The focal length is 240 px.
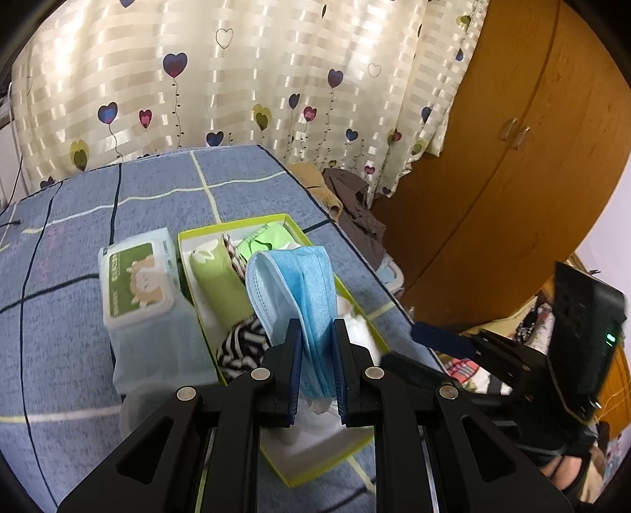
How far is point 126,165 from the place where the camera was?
35.6 centimetres

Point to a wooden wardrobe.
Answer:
(512, 158)

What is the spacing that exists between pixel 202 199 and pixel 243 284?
0.206 metres

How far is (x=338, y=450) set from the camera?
0.560ft

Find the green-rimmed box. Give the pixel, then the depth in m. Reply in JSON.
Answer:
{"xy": [236, 223], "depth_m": 0.293}

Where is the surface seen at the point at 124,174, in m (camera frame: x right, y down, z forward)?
(-0.366, -0.174, 0.339)

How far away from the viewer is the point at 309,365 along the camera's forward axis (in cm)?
11.1

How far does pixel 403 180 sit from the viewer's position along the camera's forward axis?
0.934 meters

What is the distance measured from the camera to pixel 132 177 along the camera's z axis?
13.37 inches

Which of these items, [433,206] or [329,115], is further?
[433,206]

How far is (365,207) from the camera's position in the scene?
982 millimetres

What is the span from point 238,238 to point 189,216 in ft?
0.332

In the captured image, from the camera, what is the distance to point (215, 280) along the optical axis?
233 mm

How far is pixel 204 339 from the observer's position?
0.559ft

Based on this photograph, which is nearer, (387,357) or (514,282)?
(387,357)

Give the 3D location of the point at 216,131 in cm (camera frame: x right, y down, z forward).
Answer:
(-24.1, -33.1, 50.4)

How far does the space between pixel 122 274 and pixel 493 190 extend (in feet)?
3.179

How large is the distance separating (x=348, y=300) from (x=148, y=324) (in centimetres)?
19.7

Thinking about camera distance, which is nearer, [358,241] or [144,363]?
[144,363]
